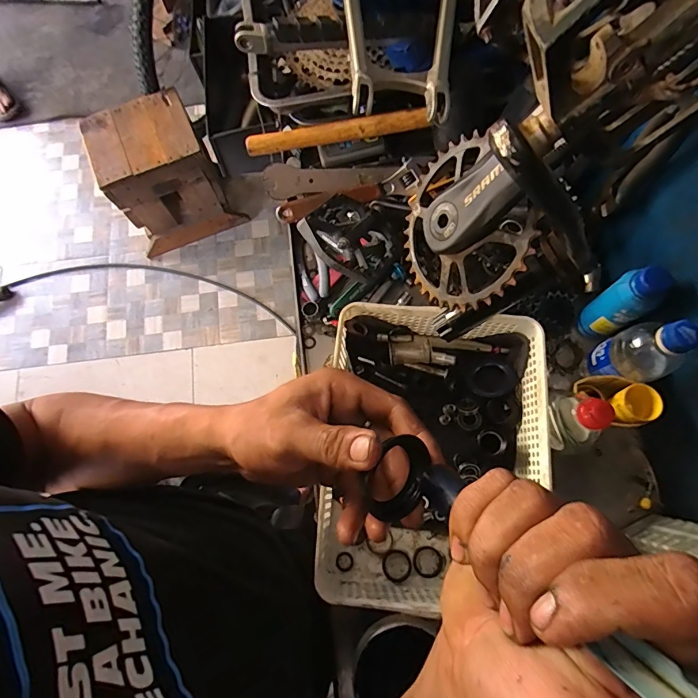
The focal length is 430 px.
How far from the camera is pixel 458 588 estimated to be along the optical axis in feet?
0.656

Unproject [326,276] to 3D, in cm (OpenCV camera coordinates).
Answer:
(-3.0, -9.9, 58.6)

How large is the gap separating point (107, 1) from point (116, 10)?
0.282 ft

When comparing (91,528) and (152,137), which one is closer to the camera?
(91,528)

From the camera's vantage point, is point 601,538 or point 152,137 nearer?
point 601,538

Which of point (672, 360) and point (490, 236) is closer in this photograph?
point (490, 236)

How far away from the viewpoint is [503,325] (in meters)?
0.539

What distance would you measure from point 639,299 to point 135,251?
62.59 inches

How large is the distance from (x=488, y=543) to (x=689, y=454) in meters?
0.461

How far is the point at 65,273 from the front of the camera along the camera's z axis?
1566 mm

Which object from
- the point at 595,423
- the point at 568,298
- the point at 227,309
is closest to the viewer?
the point at 595,423

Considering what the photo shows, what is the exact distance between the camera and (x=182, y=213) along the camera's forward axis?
66.36 inches

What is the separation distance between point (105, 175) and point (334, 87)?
886 millimetres

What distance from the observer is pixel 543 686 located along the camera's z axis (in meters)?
0.140

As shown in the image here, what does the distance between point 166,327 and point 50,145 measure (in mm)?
906

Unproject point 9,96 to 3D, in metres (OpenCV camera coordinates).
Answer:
(-1.333, -0.991, 1.690)

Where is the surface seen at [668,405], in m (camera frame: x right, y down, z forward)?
(0.368, 0.065, 0.495)

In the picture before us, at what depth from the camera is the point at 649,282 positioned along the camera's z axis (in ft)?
1.466

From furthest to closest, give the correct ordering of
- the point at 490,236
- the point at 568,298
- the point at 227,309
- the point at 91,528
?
the point at 227,309, the point at 568,298, the point at 490,236, the point at 91,528

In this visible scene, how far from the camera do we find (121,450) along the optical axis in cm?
33.8

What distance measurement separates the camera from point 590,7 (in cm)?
13.6

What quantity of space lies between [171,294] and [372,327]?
1197mm

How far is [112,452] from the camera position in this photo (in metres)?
0.342
